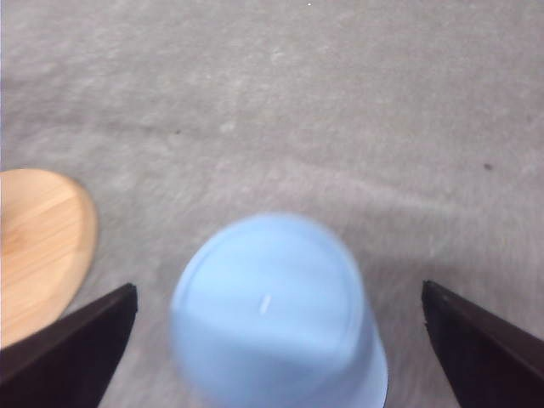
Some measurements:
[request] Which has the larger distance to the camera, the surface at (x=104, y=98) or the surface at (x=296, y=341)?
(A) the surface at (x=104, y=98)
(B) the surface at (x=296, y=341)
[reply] A
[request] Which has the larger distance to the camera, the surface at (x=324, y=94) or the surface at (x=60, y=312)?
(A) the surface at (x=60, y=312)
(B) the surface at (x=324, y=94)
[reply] B
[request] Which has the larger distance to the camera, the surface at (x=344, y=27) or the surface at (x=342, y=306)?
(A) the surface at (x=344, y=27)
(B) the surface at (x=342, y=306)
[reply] A
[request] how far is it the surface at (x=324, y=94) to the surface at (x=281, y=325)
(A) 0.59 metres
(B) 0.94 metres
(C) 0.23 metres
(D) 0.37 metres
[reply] C
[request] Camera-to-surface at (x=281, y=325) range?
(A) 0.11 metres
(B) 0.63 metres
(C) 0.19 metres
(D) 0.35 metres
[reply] A
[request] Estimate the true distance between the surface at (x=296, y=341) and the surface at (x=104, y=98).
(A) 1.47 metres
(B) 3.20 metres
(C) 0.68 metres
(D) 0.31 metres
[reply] D
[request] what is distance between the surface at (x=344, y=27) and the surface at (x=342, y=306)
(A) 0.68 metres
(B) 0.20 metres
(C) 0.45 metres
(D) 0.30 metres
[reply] D
